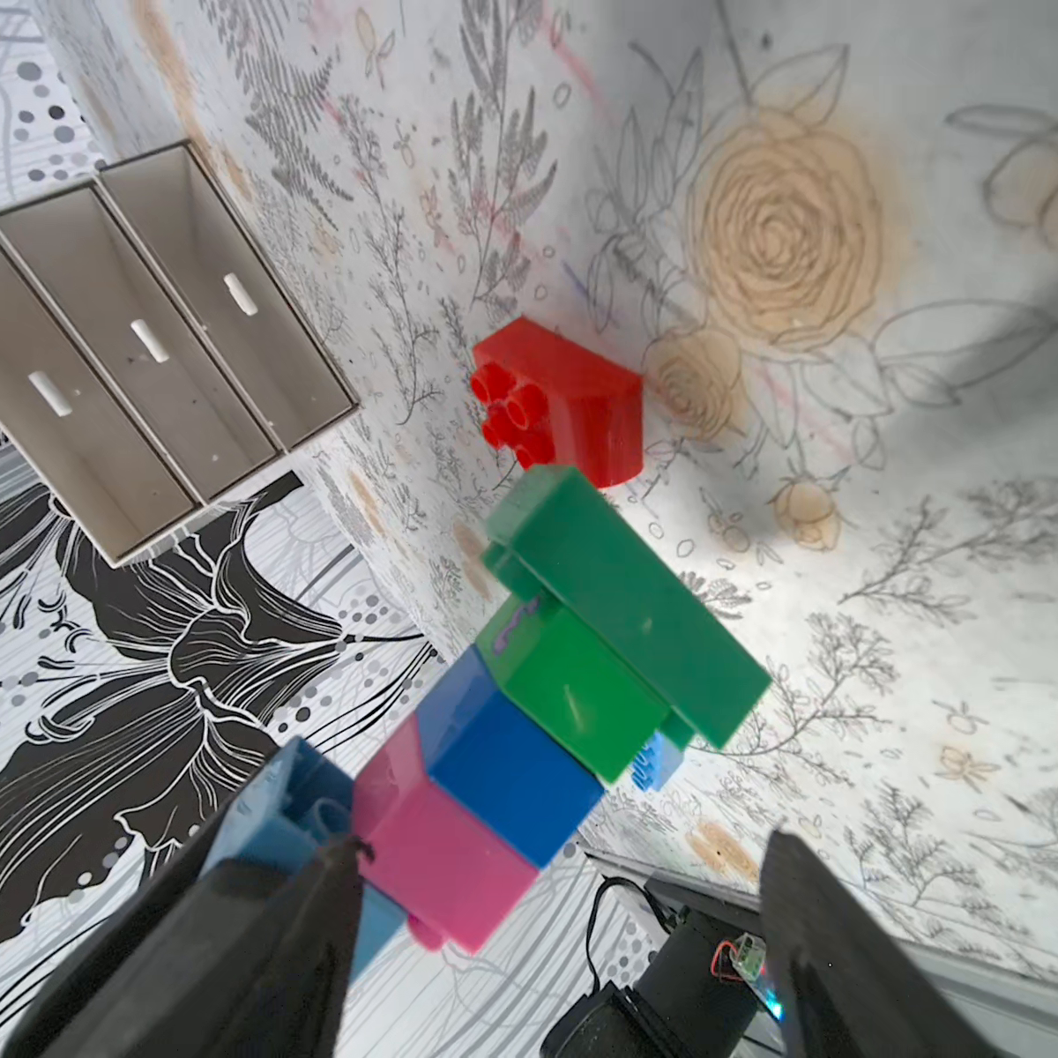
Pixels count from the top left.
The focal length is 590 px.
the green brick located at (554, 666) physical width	2 centimetres
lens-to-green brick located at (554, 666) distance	11 centimetres
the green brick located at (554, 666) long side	4 centimetres
